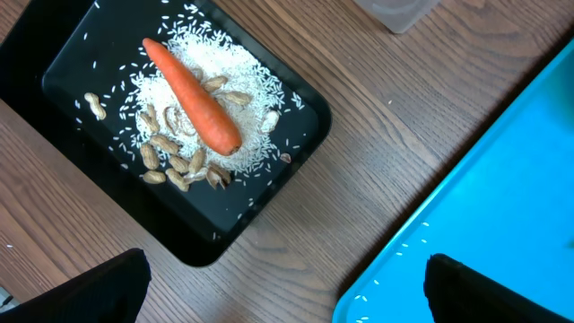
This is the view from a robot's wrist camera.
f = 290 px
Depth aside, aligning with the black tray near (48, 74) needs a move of twenty-four centimetres to the left and two centimetres up.
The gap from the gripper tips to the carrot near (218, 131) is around sixteen centimetres.
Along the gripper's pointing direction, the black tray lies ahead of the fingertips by twenty-three centimetres.
